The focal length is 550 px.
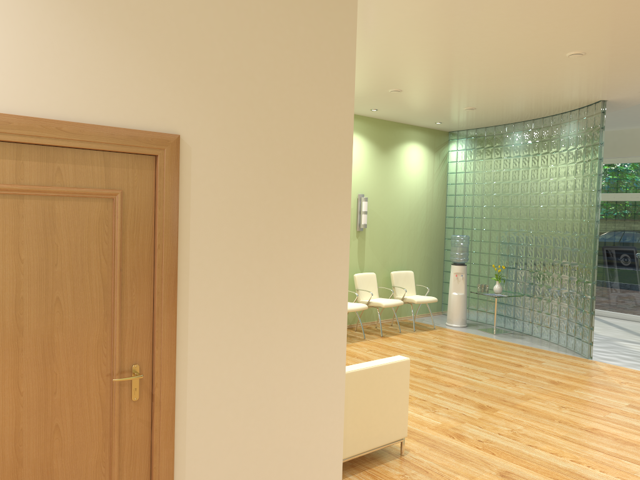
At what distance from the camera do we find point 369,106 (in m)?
7.95

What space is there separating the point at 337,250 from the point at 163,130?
1147mm

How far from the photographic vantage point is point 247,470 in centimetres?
274

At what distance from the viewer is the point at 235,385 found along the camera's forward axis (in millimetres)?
2670

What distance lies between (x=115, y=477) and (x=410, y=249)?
772cm

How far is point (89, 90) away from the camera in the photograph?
7.10 ft

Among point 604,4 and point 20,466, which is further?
point 604,4

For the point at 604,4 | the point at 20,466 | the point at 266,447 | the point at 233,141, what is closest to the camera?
the point at 20,466

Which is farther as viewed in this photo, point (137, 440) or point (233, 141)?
point (233, 141)

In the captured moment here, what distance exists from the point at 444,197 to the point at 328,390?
7.58m

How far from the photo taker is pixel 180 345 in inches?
97.4

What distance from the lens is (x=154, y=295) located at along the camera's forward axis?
7.82ft

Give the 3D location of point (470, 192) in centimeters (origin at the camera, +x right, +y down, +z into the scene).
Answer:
(265, -84, 972)

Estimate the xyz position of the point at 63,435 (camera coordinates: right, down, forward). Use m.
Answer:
(-1.01, 0.77, 2.18)

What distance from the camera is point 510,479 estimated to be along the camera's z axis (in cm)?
384

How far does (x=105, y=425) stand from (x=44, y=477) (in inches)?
10.9

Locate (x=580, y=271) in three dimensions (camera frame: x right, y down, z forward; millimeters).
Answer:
(3536, 428, 7510)

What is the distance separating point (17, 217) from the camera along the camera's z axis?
6.68 feet

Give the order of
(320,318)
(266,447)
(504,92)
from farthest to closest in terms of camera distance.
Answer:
(504,92) → (320,318) → (266,447)

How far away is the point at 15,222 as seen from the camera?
6.67 feet

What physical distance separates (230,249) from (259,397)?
0.76 metres

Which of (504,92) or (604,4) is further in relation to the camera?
(504,92)

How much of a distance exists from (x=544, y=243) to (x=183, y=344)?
7116 mm
